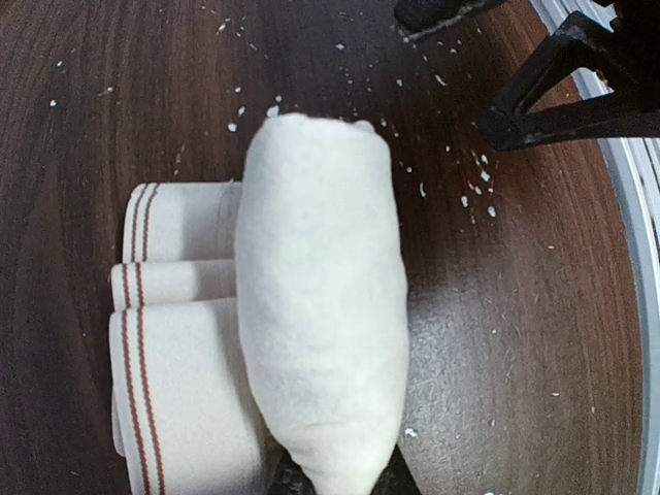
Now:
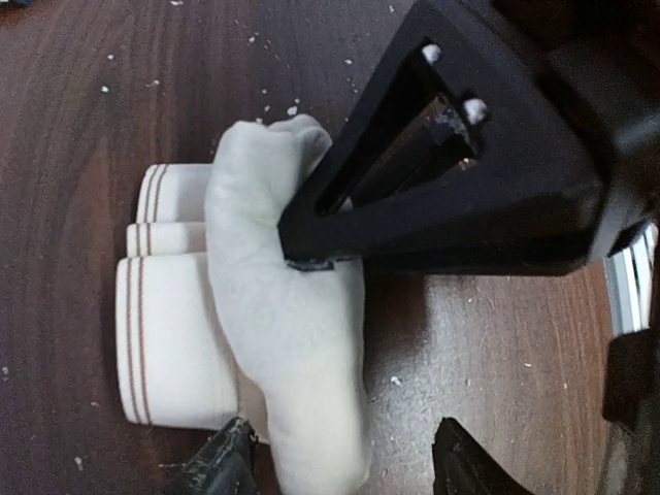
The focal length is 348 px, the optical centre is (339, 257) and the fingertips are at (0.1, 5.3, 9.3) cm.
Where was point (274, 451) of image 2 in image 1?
out of view
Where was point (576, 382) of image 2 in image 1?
[604, 403]
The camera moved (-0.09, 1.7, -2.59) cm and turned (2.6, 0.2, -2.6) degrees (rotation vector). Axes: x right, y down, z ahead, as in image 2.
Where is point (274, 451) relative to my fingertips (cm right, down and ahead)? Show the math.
Same point in image 1: out of view, so can't triangulate
Depth ≈ 8.2 cm
Right of the camera ≈ -1.7 cm
Down from the camera ≈ 5.1 cm
From the fingertips = (right, down, depth) - fingertips = (-1.7, 5.1, 8.2) - (0.1, 5.3, 9.3) = (-1.8, -0.2, -1.1) cm
Between the fingers? yes
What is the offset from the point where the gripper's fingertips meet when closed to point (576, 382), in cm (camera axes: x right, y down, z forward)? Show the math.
Same point in image 1: (604, 403)
Lens distortion: too large to triangulate
Depth ≈ 15.2 cm
Right of the camera ≈ 13.1 cm
Down from the camera ≈ 6.8 cm
From the fingertips = (right, down, depth) - fingertips = (13.1, 6.8, 15.2) - (0.1, 5.3, 9.3) = (13.0, 1.5, 5.9) cm
Between the fingers? no
